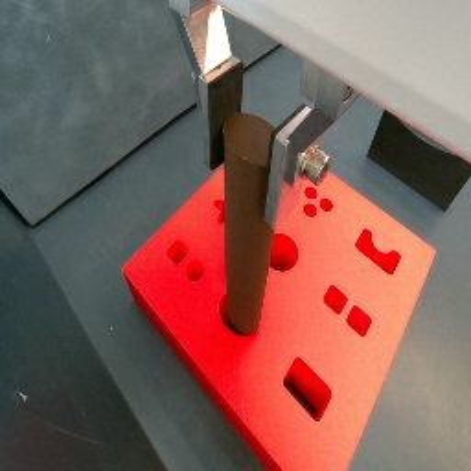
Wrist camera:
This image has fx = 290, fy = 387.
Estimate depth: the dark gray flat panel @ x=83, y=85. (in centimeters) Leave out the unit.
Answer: 38.2
